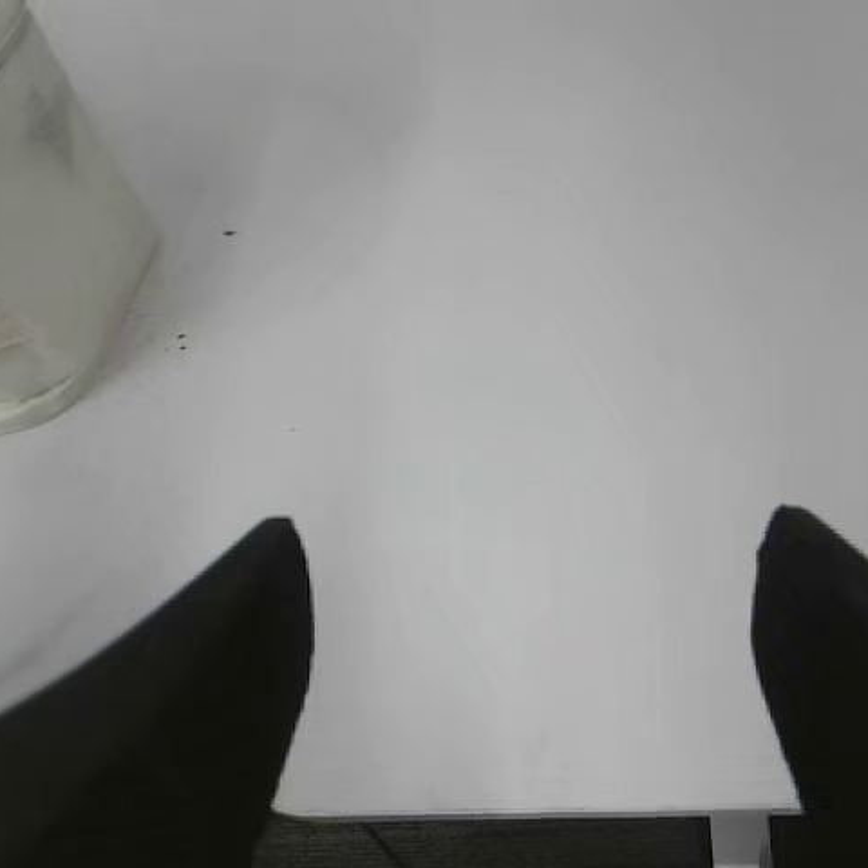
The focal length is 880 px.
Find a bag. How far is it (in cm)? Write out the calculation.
Position in the image: (28, 237)
Edge pixels: (58, 62), (58, 413)
Size in the image = 413 - 62 = 351 px
Physical size ≈ 14.4 cm
Depth = focal length · physical size / size in the image = 880 · 14.4 / 351 = 36.1 cm
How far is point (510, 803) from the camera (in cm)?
30.5
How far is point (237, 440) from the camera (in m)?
0.383
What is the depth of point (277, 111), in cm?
48.8
